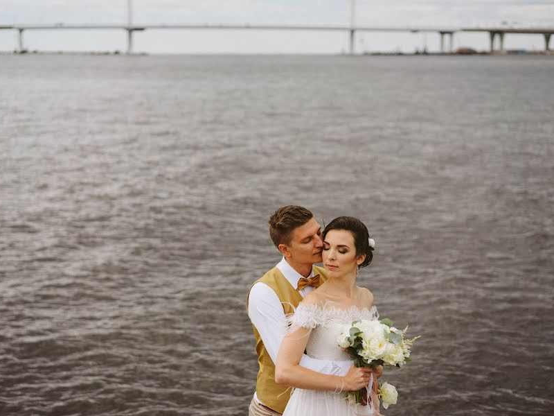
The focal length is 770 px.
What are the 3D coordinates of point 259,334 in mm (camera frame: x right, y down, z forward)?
(-98, 701, 4288)

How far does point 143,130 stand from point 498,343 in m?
31.0

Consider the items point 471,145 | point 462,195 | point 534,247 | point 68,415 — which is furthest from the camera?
point 471,145

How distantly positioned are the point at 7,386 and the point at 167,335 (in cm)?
252

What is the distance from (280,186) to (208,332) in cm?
1266

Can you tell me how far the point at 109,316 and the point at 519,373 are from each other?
6360 millimetres

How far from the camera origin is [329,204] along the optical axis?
21.6 metres

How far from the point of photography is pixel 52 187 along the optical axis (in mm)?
23979

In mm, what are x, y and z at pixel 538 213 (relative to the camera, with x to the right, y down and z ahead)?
(6929, 138, 20554)

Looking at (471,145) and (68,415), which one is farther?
(471,145)

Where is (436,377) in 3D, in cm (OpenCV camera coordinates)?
(220, 233, 1068)

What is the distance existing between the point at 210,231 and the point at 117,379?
7.79 metres

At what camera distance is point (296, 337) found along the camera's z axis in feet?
13.0

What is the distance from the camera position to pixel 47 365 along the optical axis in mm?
10774

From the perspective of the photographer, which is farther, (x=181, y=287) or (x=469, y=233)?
(x=469, y=233)

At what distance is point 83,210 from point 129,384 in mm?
10929

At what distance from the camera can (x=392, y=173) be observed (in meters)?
26.9

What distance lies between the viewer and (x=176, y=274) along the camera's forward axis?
578 inches

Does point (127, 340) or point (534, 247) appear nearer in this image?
point (127, 340)

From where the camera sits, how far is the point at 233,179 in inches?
995

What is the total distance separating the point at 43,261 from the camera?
15431 mm

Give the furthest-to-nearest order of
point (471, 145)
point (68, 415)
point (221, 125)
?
point (221, 125), point (471, 145), point (68, 415)

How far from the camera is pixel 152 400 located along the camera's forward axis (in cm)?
991
